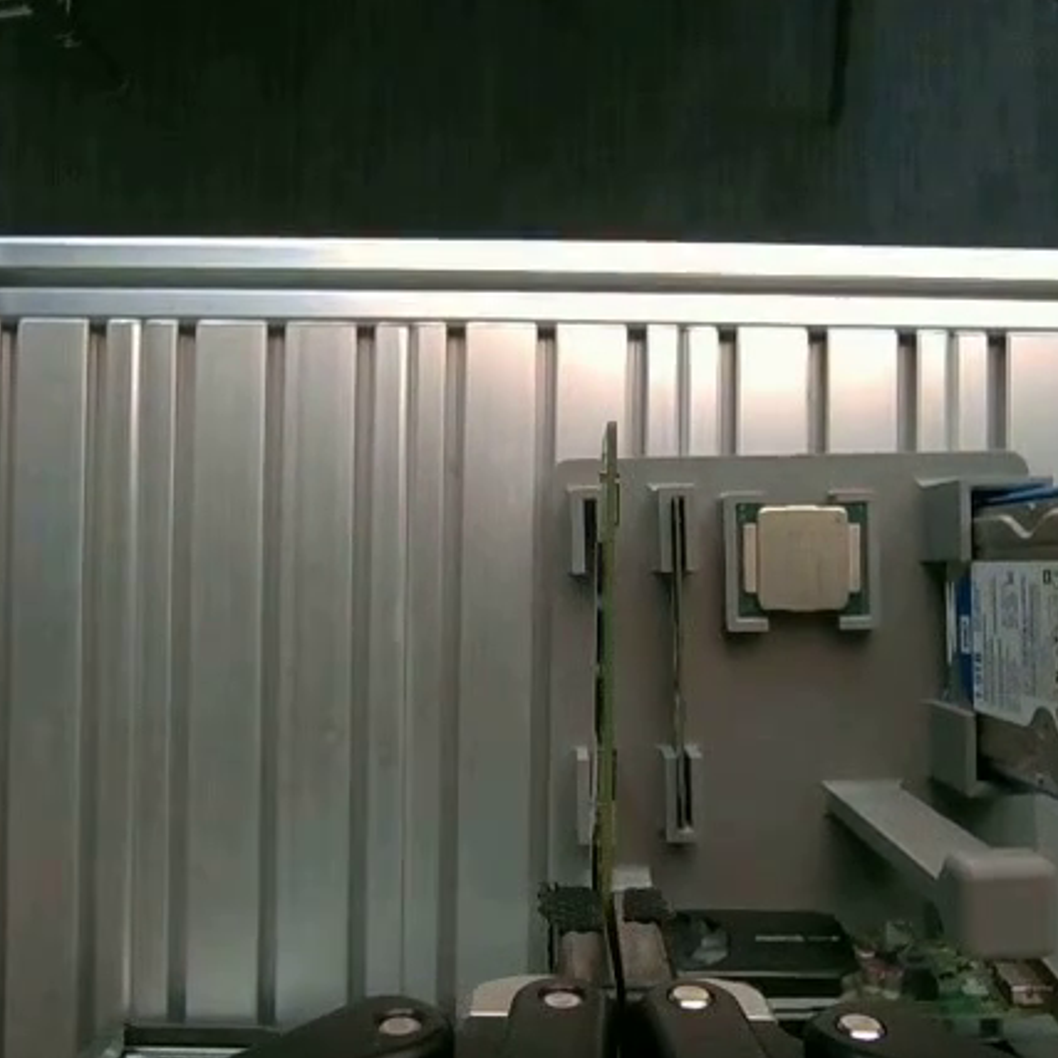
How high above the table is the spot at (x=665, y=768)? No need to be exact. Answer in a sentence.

Measured up from the table, the spot at (x=665, y=768) is at 1 inch.

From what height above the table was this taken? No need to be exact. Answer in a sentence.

The lens's height over the table is 17 inches.

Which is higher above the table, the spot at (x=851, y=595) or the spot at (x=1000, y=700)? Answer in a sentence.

Of the spot at (x=851, y=595) and the spot at (x=1000, y=700), the spot at (x=1000, y=700) is higher.

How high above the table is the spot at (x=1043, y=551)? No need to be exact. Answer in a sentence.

The spot at (x=1043, y=551) is 4 inches above the table.

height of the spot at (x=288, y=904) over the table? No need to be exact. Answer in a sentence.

Relative to the table, the height of the spot at (x=288, y=904) is 0 inches.

